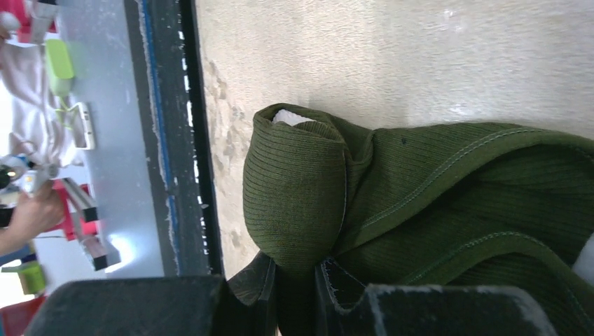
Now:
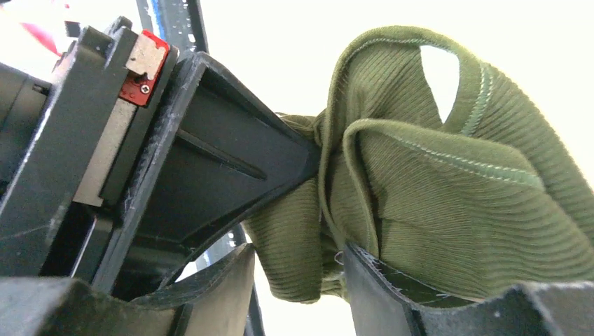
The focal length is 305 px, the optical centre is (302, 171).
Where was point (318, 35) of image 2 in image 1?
[320, 63]
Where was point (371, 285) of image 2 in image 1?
on the gripper
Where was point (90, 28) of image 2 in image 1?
moved
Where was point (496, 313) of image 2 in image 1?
on the gripper
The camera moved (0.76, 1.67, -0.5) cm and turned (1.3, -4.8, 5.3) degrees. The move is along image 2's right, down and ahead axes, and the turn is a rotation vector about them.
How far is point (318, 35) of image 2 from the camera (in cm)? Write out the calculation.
Match in image 1: (320, 63)
Lens distortion: small
Without the rotation = (320, 63) rotated by (-1.3, 4.8, -5.3) degrees = (336, 68)
Parallax in y = 68 - 35 = 33 px
Pixels from centre = 68 - 171 = -103 px
Depth = (focal length * move down - pixels from centre * move ahead) / parallax = (305 * 1.67 - (-103) * (-0.5)) / 33 = (509.35 - 51.5) / 33 = 457.85 / 33 = 13.9 cm
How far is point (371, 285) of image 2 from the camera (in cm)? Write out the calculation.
Match in image 1: it moves with the camera, so can't triangulate
Depth by eye: about 8.6 cm
